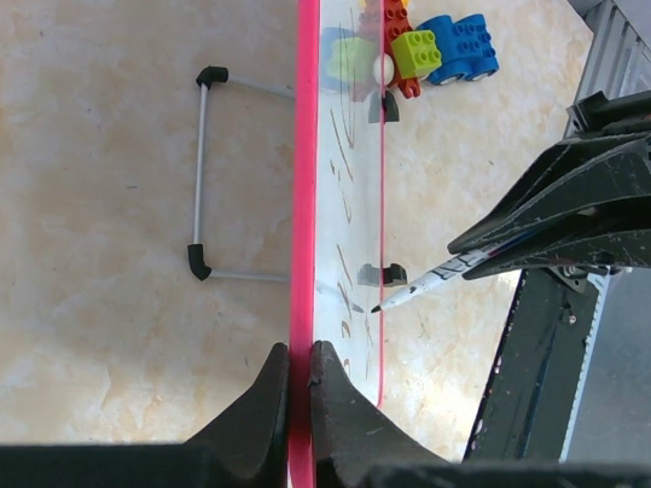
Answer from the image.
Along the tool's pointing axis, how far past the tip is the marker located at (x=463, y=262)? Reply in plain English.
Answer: The remaining forward travel before the fingers are even with the marker located at (x=463, y=262) is 0.111 m.
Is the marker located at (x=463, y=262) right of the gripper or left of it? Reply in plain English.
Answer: With respect to the fingers, the marker located at (x=463, y=262) is located on the right.
